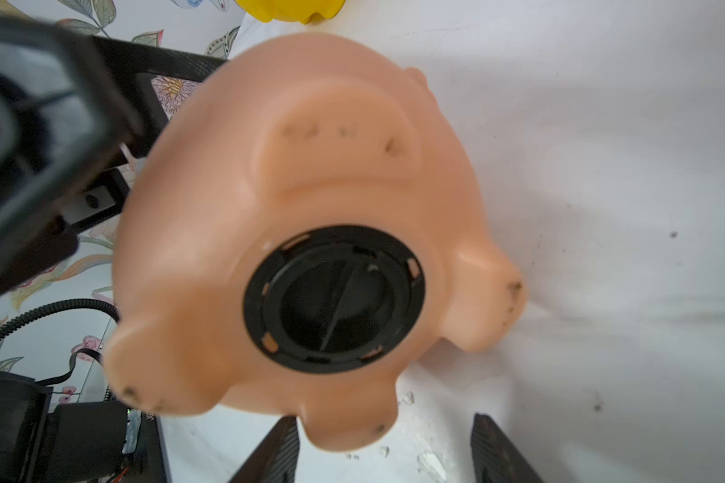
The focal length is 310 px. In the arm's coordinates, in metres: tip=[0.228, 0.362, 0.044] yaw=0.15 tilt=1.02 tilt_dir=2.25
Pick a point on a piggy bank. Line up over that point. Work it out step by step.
Piggy bank: pixel (308, 253)
Spot straight below the gripper: (383, 436)
Offset right in the picture ~ 0.014 m, after correcting for the viewing angle (in raw pixels, the point is left of the landing spot)
Offset up in the picture ~ 0.039 m
Picture right, in the arm's axes = (cos(yaw), sin(yaw)) = (cos(0.15), sin(0.15)) = (0.989, 0.149)
Picture up, in the arm's axes = (-sin(yaw), cos(yaw)) = (-0.149, 0.989)
Move = offset right * picture right + offset up * picture up = 0.014 * (0.989, 0.149) + 0.039 * (-0.149, 0.989) = (0.008, 0.041) m
Target = tip + move = (0.228, 0.362) + (0.008, 0.041) = (0.236, 0.403) m
Length of the move = sqrt(0.008**2 + 0.041**2) = 0.042 m
Lined up before the move (within 0.02 m)? 0.042 >= 0.02, so no
